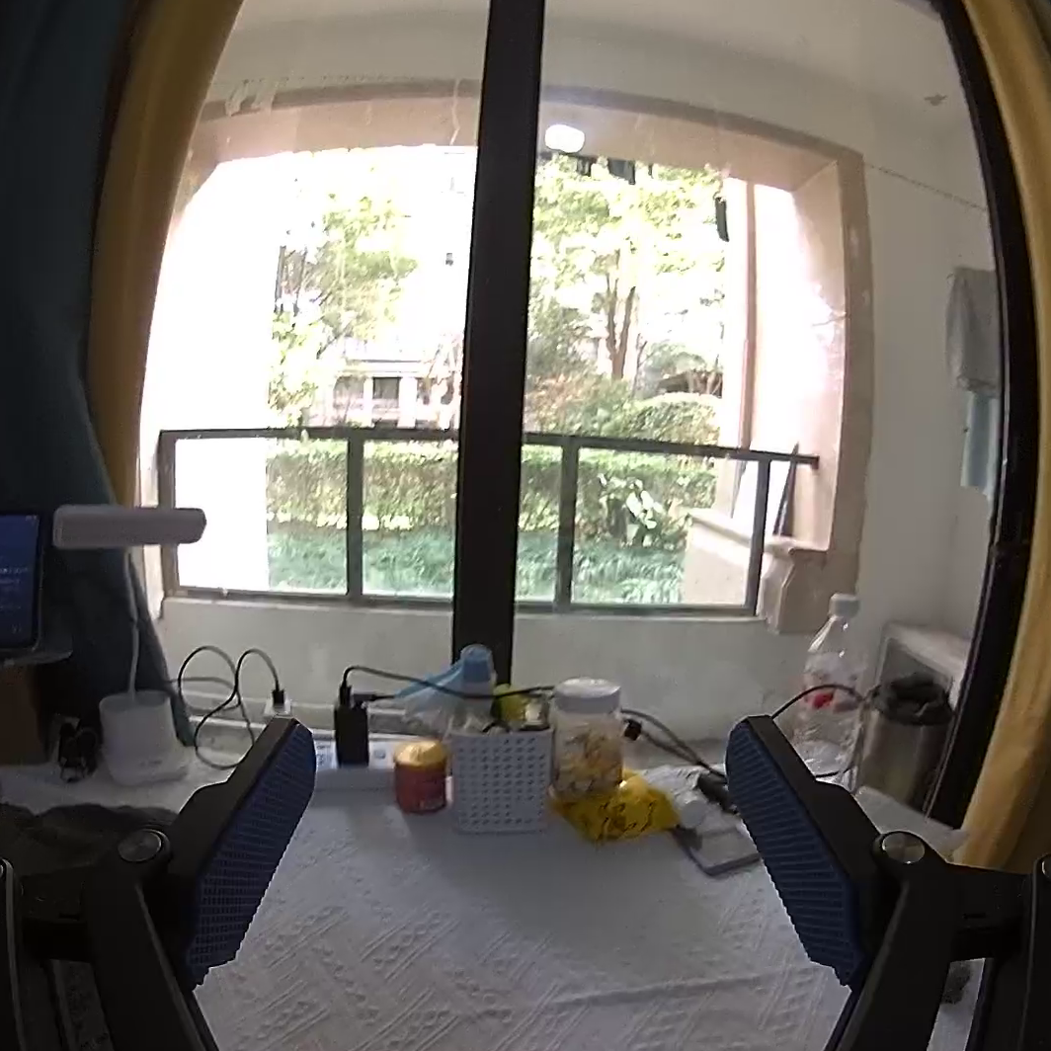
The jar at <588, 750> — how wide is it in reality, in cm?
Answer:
My estimate is 6.7 centimeters.
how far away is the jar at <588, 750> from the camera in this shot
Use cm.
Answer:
Roughly 56.0 centimeters from the viewpoint.
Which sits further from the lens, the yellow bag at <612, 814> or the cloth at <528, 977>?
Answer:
The yellow bag is more distant.
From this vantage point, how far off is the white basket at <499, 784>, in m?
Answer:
The white basket at <499, 784> sits about 0.547 meters away.
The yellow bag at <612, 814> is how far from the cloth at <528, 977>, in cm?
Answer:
Around 19.6 centimeters.
